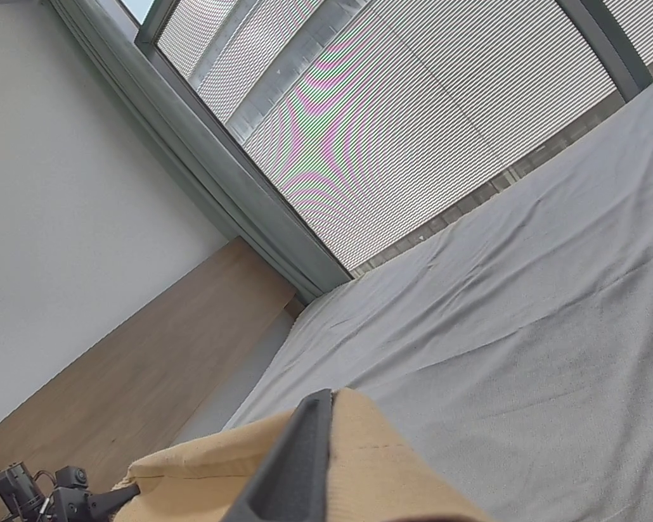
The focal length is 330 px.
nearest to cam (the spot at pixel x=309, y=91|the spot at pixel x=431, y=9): spot at pixel x=431, y=9
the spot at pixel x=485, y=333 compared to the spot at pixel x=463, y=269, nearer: spot at pixel x=485, y=333
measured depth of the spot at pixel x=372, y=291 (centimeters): 114.8
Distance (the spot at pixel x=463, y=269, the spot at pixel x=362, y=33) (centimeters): 92.4
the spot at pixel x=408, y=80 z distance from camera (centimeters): 107.0
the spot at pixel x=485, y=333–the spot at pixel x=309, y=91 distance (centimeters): 112.7
